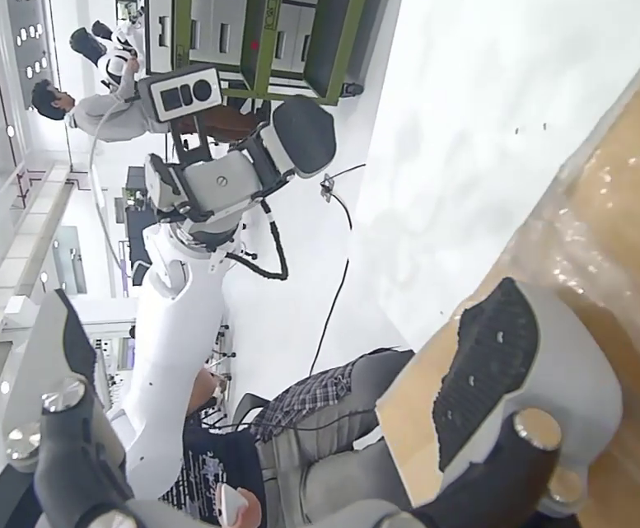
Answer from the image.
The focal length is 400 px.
For this image, determine the depth of the surface at <25, 170>. Write numbers in words. -> Five hundred seventy centimetres
I need to know which is nearer the camera, the surface at <317, 217> or the surface at <180, 217>. -> The surface at <180, 217>
How far off is the surface at <71, 385> from whoever took this picture? Write numbers in words. -> Eight centimetres
So is the surface at <308, 337> further from the camera than 160 centimetres, would you say? -> Yes
Based on this photo, what's the distance between the surface at <259, 18> and the surface at <308, 337>? Write numbers in words. -> One hundred sixty-six centimetres
Could you figure out which of the surface at <259, 18> and the surface at <169, 115> is farther away? -> The surface at <259, 18>
Using depth, how far is the surface at <25, 170> from the surface at <71, 385>? Write numbers in words. -> Seven hundred forty-three centimetres
Can you measure the surface at <180, 217> to the surface at <317, 217>? Write numbers in words. -> One hundred ninety-eight centimetres
